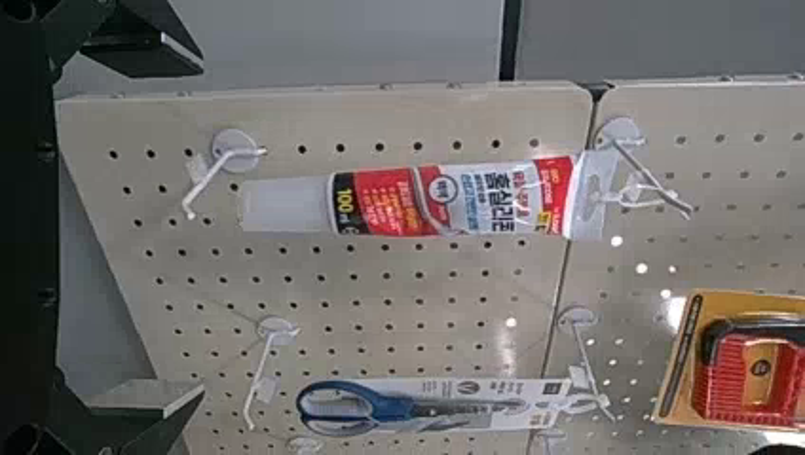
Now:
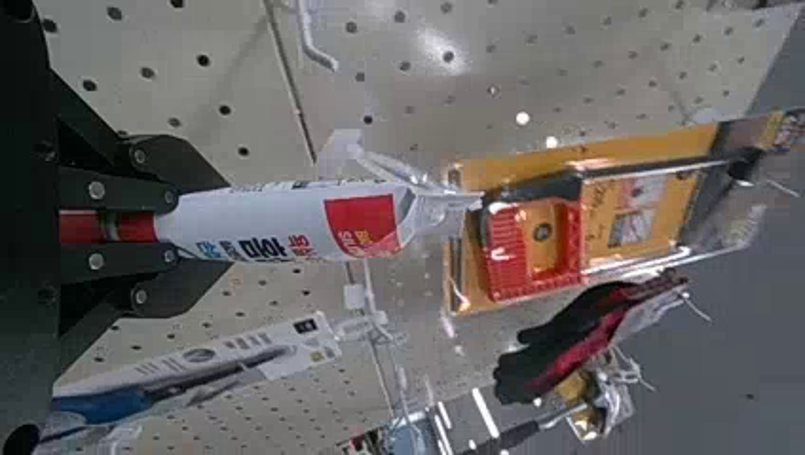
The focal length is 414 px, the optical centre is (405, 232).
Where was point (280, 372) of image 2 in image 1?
[500, 425]
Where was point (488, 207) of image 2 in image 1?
[722, 332]
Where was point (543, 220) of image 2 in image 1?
[765, 357]
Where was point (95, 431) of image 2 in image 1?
[360, 424]
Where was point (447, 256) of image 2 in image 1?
[671, 366]
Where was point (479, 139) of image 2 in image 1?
[696, 274]
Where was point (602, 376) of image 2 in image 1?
out of view
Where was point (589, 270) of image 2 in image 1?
[801, 419]
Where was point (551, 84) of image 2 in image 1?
[773, 244]
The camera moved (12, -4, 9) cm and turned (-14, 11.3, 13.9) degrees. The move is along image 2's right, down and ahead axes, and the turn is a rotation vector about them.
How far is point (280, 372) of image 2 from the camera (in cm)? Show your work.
Same point in image 1: (500, 425)
Lens distortion: small
Without the rotation = (500, 425) rotated by (14, -11.3, -13.9) degrees = (441, 293)
Disparity in x = 441 - 280 = 161 px
Pixels from centre = 441 - 405 = 36 px
Depth = (focal length · move right - pixels from centre · move ahead) / disparity = (414 · 12 - 36 · 9) / 161 = (4968 - 324) / 161 = 4644 / 161 = 28.8 cm
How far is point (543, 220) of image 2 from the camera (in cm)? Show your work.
Same point in image 1: (765, 357)
Lens distortion: small
Without the rotation = (765, 357) rotated by (14, -11.3, -13.9) degrees = (642, 177)
Disparity in x = 642 - 543 = 99 px
Pixels from centre = 642 - 405 = 237 px
Depth = (focal length · move right - pixels from centre · move ahead) / disparity = (414 · 12 - 237 · 9) / 99 = (4968 - 2133) / 99 = 2835 / 99 = 28.6 cm
